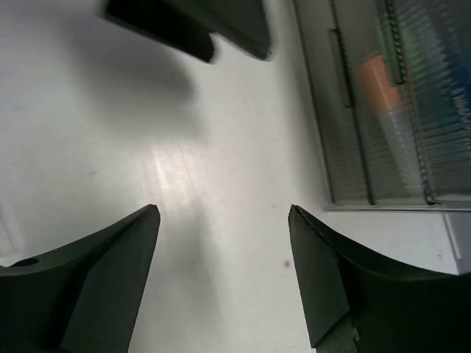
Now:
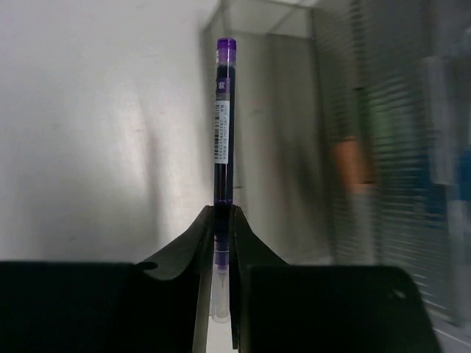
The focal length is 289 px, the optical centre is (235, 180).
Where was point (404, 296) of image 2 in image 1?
on the gripper
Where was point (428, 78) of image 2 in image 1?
out of view
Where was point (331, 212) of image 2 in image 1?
[360, 138]
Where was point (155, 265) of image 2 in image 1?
on the gripper
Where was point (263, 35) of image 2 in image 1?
out of view
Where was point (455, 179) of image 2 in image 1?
out of view
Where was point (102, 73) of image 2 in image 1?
hidden
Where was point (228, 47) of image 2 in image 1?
out of view
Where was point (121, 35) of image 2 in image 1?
out of view
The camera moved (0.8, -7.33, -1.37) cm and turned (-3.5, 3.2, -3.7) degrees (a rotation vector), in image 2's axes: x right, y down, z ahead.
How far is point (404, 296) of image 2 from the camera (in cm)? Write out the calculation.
Same point in image 1: it moves with the camera, so can't triangulate
Estimated depth ≈ 3.2 cm
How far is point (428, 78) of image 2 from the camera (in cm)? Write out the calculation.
Same point in image 1: out of view, so can't triangulate
Estimated depth ≈ 16.4 cm
